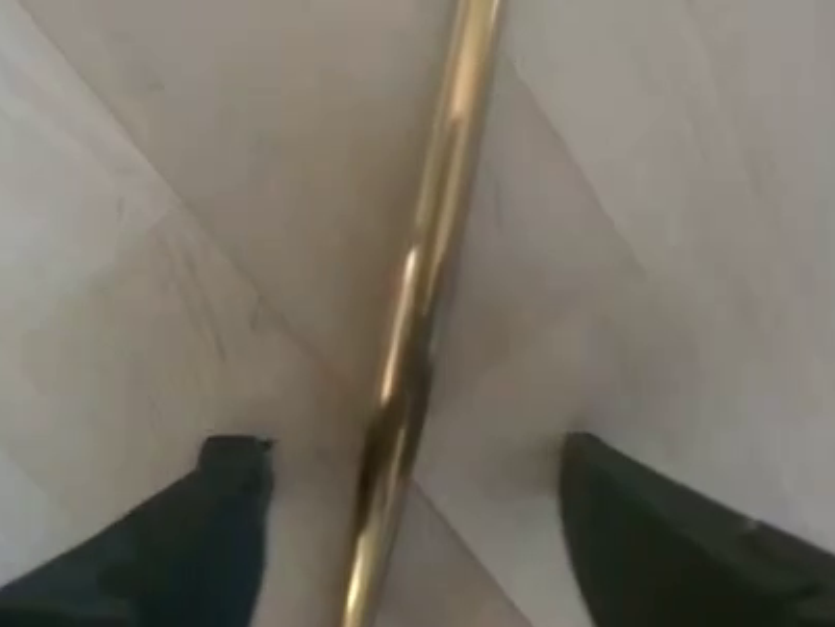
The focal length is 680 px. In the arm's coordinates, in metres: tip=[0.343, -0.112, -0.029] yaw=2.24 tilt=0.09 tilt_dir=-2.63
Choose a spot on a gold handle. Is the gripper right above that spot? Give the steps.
Gold handle: pixel (415, 332)
Spot straight below the gripper: (411, 487)
Offset right in the picture ≈ -0.002 m
Offset up in the picture ≈ 0.028 m
Picture right, in the arm's axes = (cos(yaw), sin(yaw)) = (cos(2.24), sin(2.24)) = (-0.620, 0.784)
Picture up, in the arm's axes = (-sin(yaw), cos(yaw)) = (-0.784, -0.620)
Move = offset right × picture right + offset up × picture up = -0.002 × (-0.620, 0.784) + 0.028 × (-0.784, -0.620) = (-0.021, -0.019) m
New position = tip + move = (0.343, -0.112) + (-0.021, -0.019) = (0.322, -0.131) m
Distance to move = √((-0.021)² + (-0.019)²) = 0.028 m
Lined up (within 0.02 m)? 0.028 ≥ 0.02, so no
